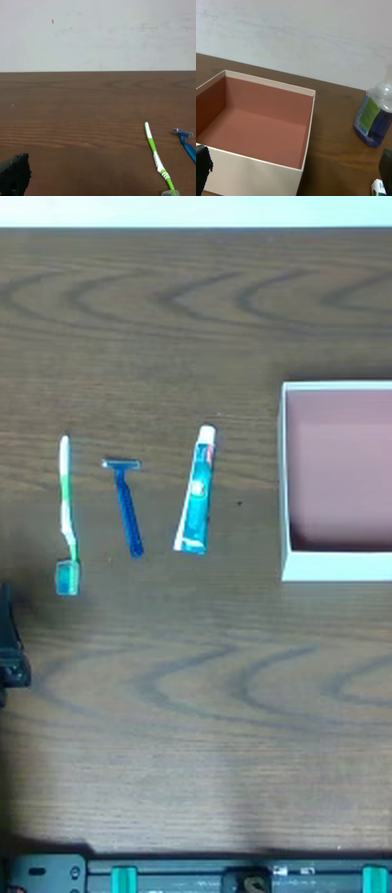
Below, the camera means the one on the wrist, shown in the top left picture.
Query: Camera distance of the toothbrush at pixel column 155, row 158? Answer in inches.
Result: I'd estimate 11in.
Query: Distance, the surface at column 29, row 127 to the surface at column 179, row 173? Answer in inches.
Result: My estimate is 12in.
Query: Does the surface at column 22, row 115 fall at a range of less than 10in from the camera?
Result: no
